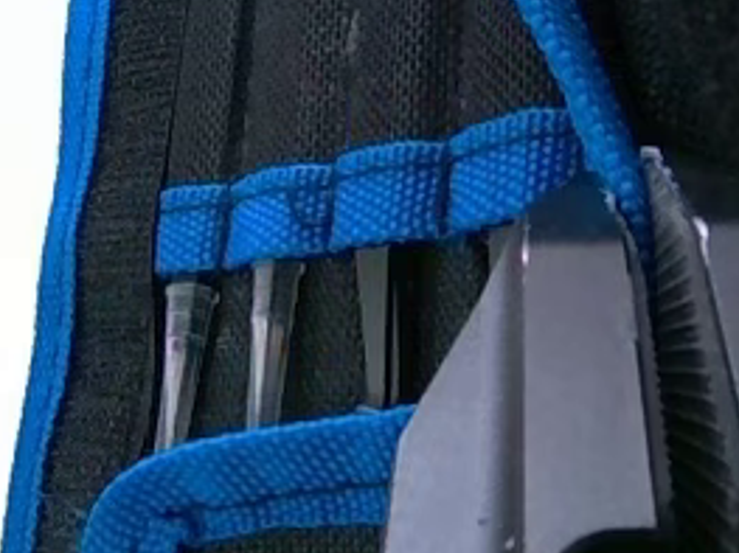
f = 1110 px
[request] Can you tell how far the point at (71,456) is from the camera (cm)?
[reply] 14.1 cm
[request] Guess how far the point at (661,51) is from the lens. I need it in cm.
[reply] 9.7 cm
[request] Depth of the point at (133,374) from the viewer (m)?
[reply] 0.137 m
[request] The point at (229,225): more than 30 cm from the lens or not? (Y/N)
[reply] N
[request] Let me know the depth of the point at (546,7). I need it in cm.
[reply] 10.0 cm
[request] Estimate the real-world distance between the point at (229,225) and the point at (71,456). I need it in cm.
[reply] 3.5 cm
